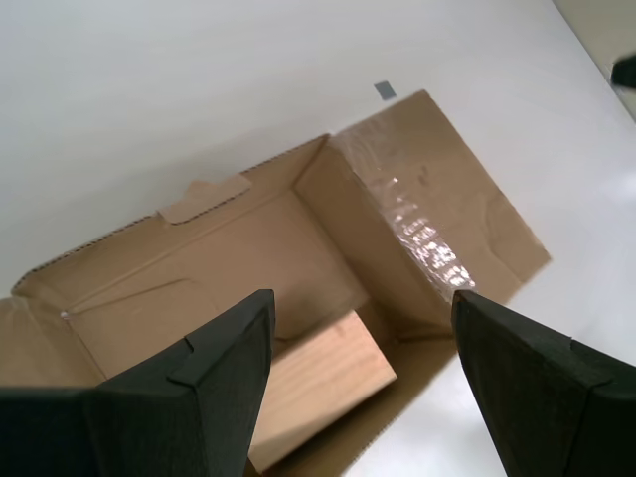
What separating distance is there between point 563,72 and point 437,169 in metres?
0.545

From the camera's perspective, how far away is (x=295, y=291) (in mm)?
366

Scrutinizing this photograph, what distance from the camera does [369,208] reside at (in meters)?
0.312

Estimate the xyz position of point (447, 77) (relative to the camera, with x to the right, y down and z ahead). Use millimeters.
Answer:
(170, -229, 542)

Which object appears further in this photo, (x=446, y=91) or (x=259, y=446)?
(x=446, y=91)

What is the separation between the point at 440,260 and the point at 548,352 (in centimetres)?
23.1

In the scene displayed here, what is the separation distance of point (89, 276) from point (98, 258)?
0.091 ft

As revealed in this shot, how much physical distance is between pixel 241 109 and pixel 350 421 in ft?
1.032

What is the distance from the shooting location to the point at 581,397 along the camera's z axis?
0.196 feet

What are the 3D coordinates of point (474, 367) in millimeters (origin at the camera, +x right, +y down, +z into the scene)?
(36, 30, 94)

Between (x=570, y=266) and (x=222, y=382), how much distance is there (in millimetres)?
576

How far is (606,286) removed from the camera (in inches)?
21.34

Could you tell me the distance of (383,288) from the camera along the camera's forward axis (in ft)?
1.201

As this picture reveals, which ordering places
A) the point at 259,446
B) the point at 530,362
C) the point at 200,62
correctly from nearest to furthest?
1. the point at 530,362
2. the point at 259,446
3. the point at 200,62

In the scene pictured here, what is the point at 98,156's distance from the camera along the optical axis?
0.341m

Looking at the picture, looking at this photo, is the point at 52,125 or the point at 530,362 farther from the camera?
the point at 52,125

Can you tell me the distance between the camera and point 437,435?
1.259 feet

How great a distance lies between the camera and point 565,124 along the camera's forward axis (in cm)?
61.5

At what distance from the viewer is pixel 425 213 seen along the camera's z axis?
29.3 cm

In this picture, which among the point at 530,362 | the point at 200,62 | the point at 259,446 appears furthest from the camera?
the point at 200,62

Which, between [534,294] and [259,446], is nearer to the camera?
[259,446]

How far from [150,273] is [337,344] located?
165 mm

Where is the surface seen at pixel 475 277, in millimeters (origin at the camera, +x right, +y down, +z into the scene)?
(112, 27, 291)
